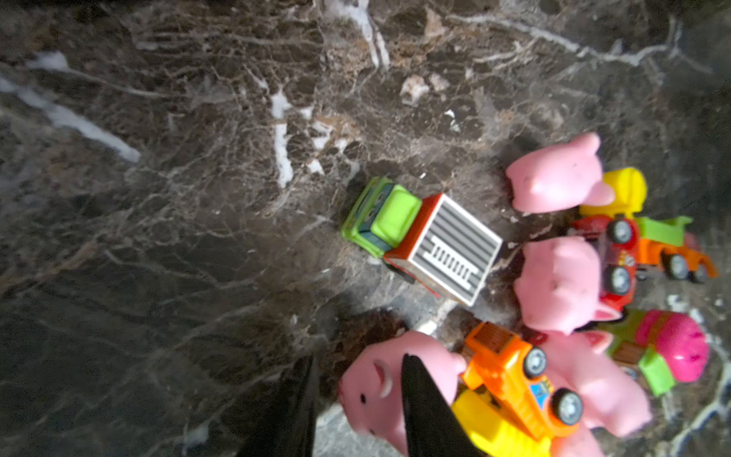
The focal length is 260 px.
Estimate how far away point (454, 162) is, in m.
0.134
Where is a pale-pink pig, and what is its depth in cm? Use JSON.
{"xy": [557, 286], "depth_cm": 11.3}
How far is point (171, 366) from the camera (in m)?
0.097
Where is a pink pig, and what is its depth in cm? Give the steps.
Location: (554, 176)
Opposite edges: (549, 146), (566, 208)
Apparent size = √((566 − 549)² + (208 − 146)²) = 64 px
True size ≈ 3.0 cm
Distance from the camera = focal length × true size / apparent size = 260 × 3.0 / 64 = 12.2 cm
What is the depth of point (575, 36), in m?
0.161
